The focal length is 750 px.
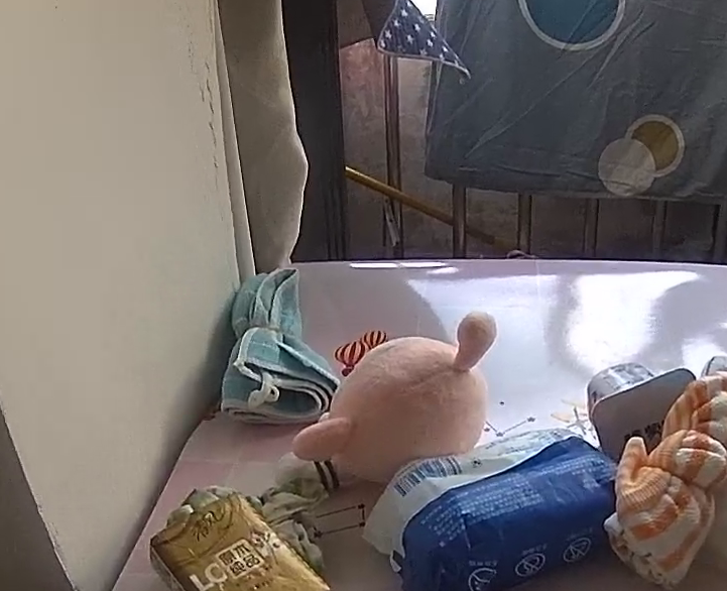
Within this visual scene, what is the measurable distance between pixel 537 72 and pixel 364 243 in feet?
1.850

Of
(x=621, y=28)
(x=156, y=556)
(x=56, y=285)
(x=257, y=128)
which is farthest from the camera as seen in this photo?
(x=621, y=28)

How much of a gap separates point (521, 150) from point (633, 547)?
132.3 centimetres

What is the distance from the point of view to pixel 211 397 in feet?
1.732

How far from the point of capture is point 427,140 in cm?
159.1

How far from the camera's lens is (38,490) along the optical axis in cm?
33.3

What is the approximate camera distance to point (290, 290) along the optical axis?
1.918 ft

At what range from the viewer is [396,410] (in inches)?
14.81

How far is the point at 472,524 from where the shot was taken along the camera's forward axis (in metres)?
0.310

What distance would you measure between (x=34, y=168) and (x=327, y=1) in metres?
0.669

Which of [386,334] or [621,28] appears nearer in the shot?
[386,334]

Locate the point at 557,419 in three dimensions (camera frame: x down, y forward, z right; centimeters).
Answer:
(7.7, 46.1, 12.3)

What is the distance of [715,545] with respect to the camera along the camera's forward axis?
1.008ft

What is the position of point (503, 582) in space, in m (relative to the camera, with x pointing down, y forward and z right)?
(0.128, 0.315, 0.062)

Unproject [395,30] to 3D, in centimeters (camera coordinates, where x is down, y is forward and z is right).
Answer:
(-35.1, 95.1, 3.2)

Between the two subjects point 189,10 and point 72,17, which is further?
point 189,10

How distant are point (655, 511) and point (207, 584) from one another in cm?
19.7

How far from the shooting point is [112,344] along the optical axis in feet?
1.329

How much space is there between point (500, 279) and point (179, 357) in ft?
0.996

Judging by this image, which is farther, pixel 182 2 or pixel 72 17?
pixel 182 2

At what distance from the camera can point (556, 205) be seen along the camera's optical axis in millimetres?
1658

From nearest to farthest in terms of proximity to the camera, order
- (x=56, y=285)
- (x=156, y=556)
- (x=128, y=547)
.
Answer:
(x=156, y=556) < (x=56, y=285) < (x=128, y=547)

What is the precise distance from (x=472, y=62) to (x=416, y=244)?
463mm
